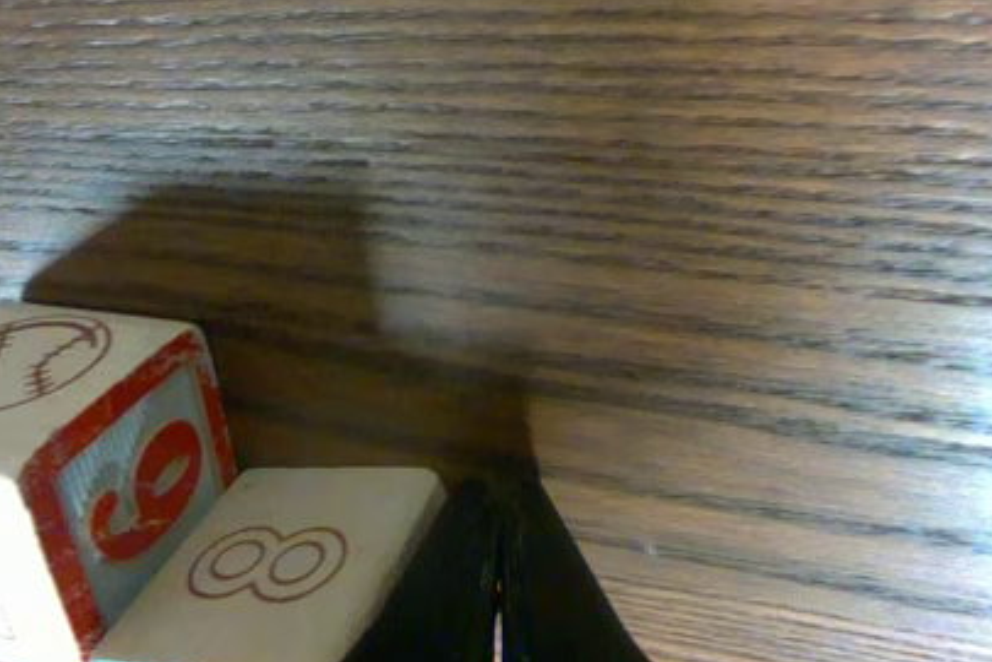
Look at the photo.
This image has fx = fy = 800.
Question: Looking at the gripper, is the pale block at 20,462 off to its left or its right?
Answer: Left!

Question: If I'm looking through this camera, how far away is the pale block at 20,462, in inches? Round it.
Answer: It's about 3 in away.

